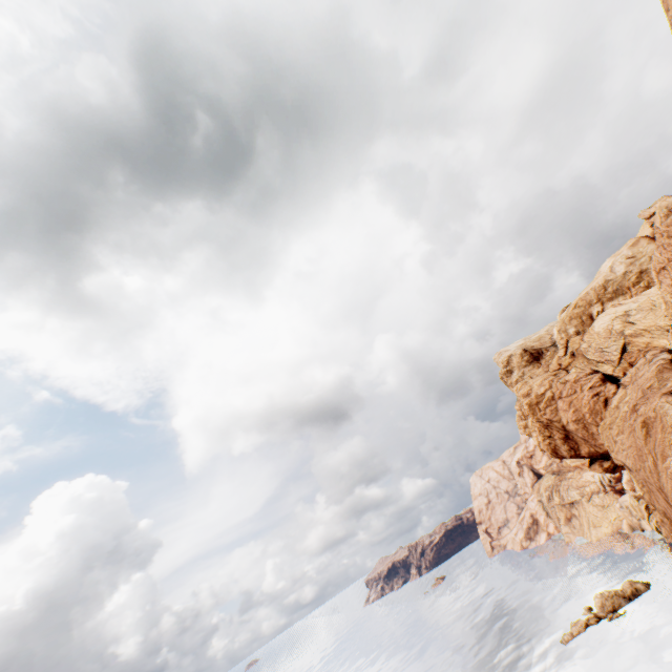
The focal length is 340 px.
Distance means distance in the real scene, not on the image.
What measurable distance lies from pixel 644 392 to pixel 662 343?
115 feet

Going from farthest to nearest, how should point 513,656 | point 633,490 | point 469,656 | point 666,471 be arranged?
point 633,490 → point 469,656 → point 513,656 → point 666,471

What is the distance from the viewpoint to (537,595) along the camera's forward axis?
3049 inches

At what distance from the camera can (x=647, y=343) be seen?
4453cm

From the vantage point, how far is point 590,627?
181 ft

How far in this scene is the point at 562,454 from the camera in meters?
54.0

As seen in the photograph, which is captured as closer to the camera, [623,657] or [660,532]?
[623,657]

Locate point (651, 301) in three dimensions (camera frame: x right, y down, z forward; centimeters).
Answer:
(4328, -468, 4609)

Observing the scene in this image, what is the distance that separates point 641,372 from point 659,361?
1.84m

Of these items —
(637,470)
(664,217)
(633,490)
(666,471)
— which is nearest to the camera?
(666,471)

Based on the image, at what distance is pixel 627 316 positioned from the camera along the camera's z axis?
4816 cm

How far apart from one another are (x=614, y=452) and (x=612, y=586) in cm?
6093

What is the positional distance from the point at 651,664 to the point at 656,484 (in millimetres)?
46377

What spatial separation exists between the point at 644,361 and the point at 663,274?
116 feet

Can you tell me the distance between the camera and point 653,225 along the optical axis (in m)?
48.2

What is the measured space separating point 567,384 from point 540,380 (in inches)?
268

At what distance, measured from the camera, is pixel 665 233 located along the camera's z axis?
1681 inches

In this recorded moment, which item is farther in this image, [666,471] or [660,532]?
[660,532]

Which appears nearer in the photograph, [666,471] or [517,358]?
[666,471]

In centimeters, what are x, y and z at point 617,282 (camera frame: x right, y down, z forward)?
(4316, -812, 5144)

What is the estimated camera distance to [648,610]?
1981 inches

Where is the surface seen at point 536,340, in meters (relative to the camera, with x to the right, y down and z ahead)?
(40.56, 0.96, 68.12)

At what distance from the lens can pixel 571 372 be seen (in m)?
52.1
